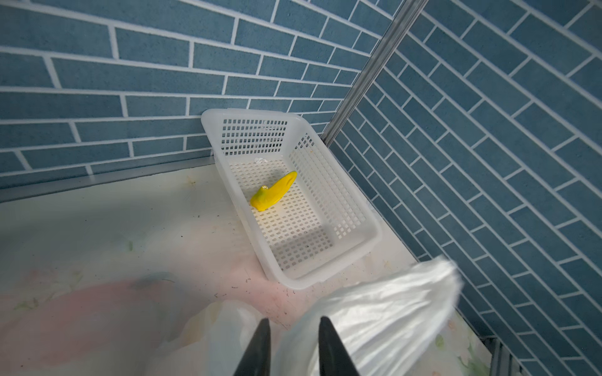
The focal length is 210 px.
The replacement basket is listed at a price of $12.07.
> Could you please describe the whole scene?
A white plastic basket with a yellow object inside stands on a pale surface with faint pink and greenish patches. Behind it, two walls with a blue brick-shaped tile pattern and light grout lines meet at a corner. In the foreground, two dark gripper tips appear at the bottom edge alongside crumpled, white, bag-like material.
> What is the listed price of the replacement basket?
$12.07
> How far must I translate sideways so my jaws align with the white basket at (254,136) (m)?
It's 0.084 meters left.
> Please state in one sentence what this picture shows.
The picture shows a white perforated plastic basket holding a yellow object, placed on a pale surface in a corner of blue-tiled walls, with dark gripper tips and white, bag-like material in the foreground.
